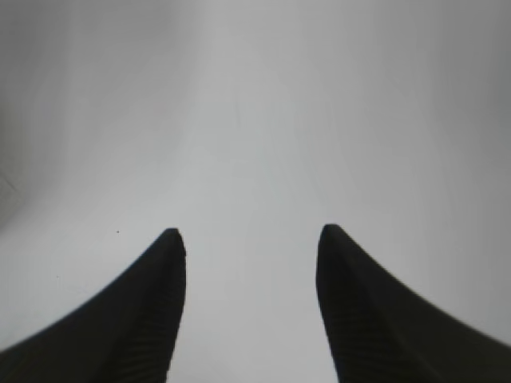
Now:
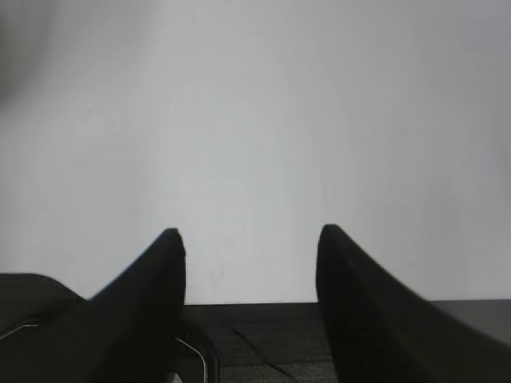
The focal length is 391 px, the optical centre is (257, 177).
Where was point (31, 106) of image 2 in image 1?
[46, 222]
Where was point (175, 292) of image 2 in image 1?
on the gripper
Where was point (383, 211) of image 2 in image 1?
hidden
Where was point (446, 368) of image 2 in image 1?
on the gripper
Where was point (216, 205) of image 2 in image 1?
[256, 340]
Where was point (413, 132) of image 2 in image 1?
[487, 273]
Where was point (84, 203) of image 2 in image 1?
hidden
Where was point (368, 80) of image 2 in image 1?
[447, 209]
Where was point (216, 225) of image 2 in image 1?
[255, 359]
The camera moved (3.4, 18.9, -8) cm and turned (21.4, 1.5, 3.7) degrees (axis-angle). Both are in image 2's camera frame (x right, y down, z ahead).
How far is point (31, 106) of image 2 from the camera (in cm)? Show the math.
Same point in image 1: (46, 222)
Lens distortion: small
Without the rotation = (46, 222) rotated by (-21.4, -1.5, -3.7) degrees = (12, 404)
Disparity in y = 404 - 106 = 298 px
Pixels from centre = 404 - 177 = 227 px
Depth = (focal length * move down - pixels from centre * move ahead) / disparity = (391 * 18.9 - 227 * (-8)) / 298 = (7389.9 - (-1816)) / 298 = 9205.9 / 298 = 30.9 cm
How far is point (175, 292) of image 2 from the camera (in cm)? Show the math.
Same point in image 1: it moves with the camera, so can't triangulate
Estimated depth: about 10.5 cm
